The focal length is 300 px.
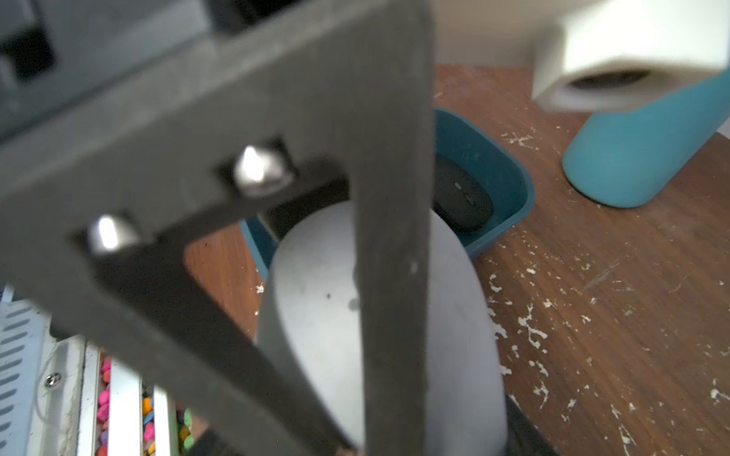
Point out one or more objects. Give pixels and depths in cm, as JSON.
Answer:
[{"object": "dark teal plastic storage box", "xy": [508, 181], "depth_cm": 28.8}, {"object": "black mouse", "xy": [461, 196], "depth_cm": 30.7}]

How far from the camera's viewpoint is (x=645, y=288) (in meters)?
0.287

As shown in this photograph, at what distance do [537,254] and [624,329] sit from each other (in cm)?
8.8

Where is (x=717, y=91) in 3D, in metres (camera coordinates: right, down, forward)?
(0.279, -0.101, 0.240)

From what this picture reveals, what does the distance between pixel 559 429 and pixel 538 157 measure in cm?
28.6

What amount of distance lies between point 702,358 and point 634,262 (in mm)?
87

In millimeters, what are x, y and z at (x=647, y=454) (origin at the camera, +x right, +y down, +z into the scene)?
(199, 149, 215)

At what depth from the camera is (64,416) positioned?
0.719ft

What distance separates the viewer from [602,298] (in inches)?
11.06

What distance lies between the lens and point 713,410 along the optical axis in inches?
9.10

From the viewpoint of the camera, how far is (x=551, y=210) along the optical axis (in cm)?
33.8

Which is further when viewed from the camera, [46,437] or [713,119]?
[713,119]

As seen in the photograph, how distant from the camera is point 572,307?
27.5 cm

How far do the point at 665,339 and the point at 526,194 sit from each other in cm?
16.5

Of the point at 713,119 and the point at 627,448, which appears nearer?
the point at 627,448

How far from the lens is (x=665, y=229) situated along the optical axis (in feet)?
1.072

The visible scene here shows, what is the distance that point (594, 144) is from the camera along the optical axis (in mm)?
315

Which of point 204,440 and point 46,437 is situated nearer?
point 204,440
